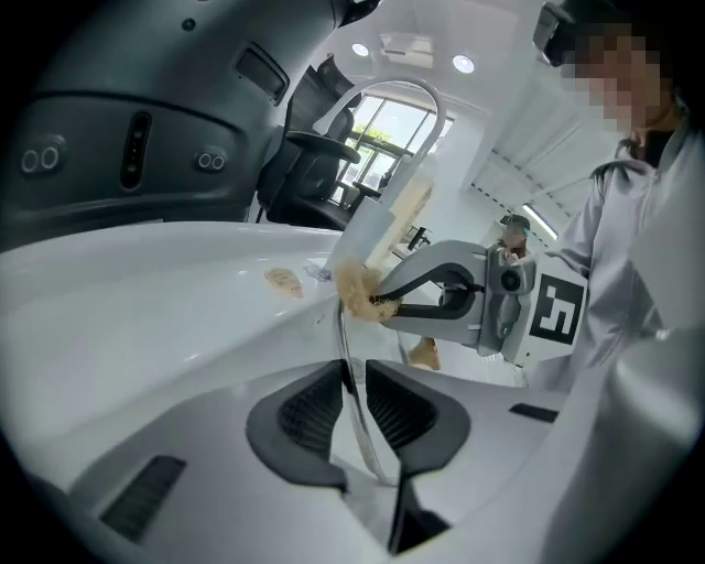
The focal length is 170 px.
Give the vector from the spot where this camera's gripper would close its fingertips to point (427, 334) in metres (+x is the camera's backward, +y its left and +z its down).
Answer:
(-0.022, -0.056, -0.007)

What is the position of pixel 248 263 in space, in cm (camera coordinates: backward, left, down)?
(-14.7, 10.4, -1.7)

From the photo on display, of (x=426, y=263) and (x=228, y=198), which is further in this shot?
(x=228, y=198)

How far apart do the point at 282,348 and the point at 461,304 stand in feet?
0.562

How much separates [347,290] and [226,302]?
0.310 ft

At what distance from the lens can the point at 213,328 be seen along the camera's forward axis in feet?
0.285

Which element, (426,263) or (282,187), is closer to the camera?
(426,263)

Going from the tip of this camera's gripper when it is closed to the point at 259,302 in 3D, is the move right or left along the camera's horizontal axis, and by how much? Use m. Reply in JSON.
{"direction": "left", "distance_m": 0.086}

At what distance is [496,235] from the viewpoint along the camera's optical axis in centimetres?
355.1

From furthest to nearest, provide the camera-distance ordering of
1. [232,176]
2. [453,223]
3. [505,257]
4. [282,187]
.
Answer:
1. [453,223]
2. [282,187]
3. [232,176]
4. [505,257]

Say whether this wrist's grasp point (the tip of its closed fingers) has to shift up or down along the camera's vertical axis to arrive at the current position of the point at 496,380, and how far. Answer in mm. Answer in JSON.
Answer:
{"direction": "down", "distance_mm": 162}

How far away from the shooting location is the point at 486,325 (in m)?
0.124

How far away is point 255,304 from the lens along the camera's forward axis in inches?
4.81

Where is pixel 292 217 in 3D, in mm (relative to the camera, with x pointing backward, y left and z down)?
(-561, 222, -230)

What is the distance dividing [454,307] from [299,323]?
0.481 ft

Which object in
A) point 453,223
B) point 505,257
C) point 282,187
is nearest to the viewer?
point 505,257

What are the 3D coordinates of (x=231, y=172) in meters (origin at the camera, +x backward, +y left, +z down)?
(-0.222, 0.214, -0.192)

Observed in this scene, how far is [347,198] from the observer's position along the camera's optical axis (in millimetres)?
972

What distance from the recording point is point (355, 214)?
22.7cm

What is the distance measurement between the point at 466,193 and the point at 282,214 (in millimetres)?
4891

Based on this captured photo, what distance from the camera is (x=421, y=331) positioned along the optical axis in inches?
5.20

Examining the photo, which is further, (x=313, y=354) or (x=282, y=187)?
(x=282, y=187)

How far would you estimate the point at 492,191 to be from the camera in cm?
305.7

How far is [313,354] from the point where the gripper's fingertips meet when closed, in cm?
10.9

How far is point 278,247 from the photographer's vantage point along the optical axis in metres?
0.186

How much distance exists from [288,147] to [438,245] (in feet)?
2.084

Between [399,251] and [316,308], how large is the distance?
72.0 cm
